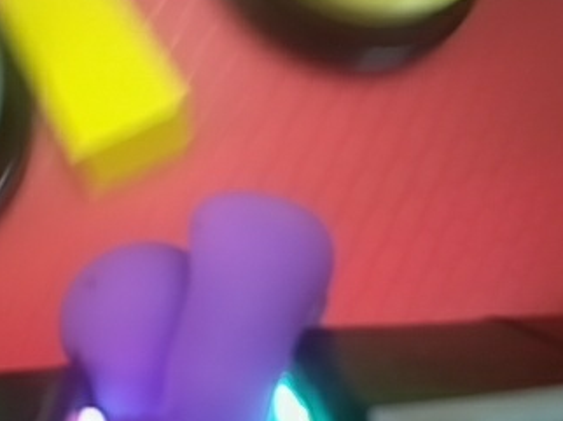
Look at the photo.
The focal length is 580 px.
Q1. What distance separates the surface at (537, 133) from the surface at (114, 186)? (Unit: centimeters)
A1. 13.6 cm

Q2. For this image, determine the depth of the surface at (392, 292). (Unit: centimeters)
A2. 18.1 cm

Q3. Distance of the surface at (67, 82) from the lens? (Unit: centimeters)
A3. 13.6 cm

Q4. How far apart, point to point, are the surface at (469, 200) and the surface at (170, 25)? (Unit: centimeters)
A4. 10.6 cm

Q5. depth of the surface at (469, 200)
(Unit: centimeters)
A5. 18.9 cm

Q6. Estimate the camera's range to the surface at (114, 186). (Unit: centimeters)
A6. 15.9 cm

